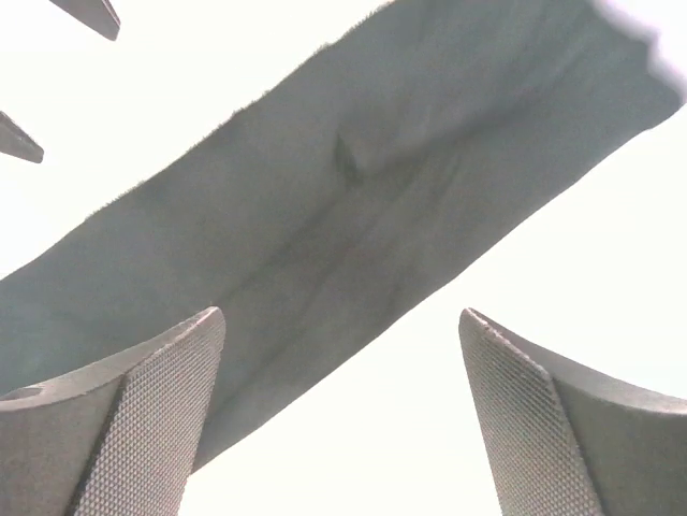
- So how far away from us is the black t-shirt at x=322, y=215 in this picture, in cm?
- It's 35.3 centimetres away.
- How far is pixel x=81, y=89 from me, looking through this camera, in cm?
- Looks like 36.2 centimetres.
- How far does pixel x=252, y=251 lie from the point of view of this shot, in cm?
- Roughly 35.4 centimetres from the viewpoint.
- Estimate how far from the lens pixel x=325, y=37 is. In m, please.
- 0.358 metres from the camera.
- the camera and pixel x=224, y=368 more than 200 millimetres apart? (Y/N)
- Y
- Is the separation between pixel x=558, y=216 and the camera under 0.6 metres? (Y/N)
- Y
